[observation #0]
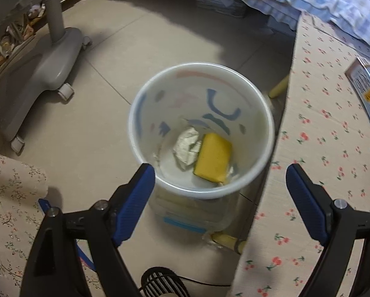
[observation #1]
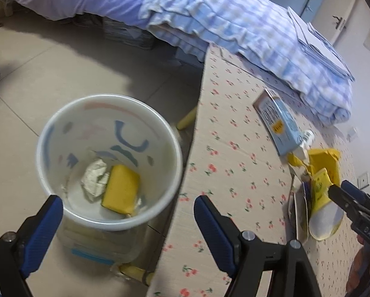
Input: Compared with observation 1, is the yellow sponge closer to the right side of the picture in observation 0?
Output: yes
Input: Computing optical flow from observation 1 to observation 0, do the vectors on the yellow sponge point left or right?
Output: right
